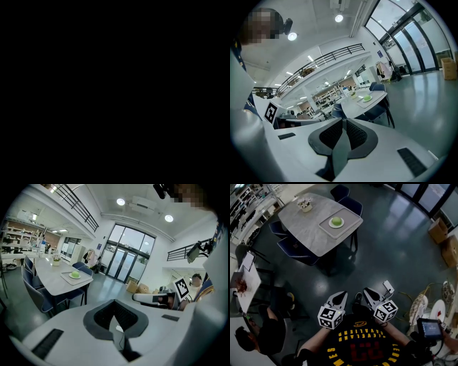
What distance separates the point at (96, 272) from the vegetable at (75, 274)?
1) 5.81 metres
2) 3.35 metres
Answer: 2
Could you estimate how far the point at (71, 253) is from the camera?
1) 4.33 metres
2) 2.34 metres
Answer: 1
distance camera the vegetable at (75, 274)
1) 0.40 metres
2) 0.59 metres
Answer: 2
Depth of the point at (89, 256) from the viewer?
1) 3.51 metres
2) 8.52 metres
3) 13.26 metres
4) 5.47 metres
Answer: 1
